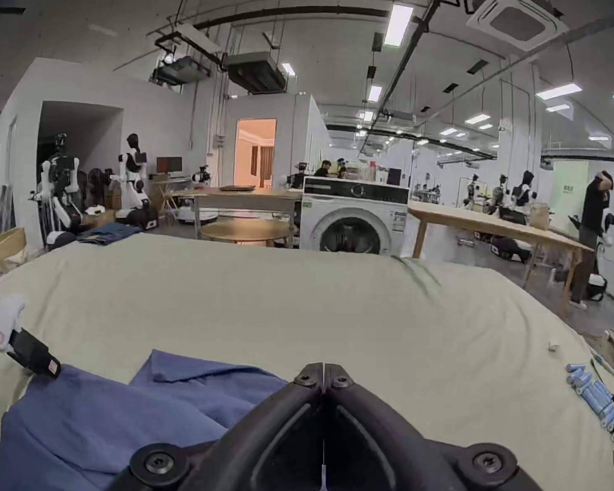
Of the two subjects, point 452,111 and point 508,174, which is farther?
point 452,111

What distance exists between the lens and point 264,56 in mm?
3931

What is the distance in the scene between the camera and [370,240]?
1.320 metres

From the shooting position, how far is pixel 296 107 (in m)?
5.565

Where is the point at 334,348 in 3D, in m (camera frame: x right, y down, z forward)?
(0.044, 0.173, 0.373)

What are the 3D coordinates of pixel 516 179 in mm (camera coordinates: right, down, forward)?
(5131, -1751, 4207)

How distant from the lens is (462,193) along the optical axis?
5852 mm

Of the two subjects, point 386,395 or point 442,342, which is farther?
point 442,342

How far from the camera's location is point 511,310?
480 mm

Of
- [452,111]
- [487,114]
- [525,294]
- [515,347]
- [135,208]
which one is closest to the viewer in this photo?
[515,347]

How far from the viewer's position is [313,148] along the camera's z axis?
668.0 centimetres

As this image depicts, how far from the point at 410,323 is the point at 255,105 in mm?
6691

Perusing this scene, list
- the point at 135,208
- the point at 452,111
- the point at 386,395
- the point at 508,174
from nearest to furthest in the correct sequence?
the point at 386,395 → the point at 135,208 → the point at 508,174 → the point at 452,111

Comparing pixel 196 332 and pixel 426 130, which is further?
pixel 426 130

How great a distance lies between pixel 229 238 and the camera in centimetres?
151.6

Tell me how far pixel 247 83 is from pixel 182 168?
2646 millimetres

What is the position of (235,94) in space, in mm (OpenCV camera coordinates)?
(-2068, -4323, 5767)

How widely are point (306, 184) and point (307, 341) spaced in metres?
1.003

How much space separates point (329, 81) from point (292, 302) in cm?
909.6

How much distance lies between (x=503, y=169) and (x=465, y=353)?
21.808 feet

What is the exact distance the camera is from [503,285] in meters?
0.644

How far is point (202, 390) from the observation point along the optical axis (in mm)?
252

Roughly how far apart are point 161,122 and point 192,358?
19.982 feet
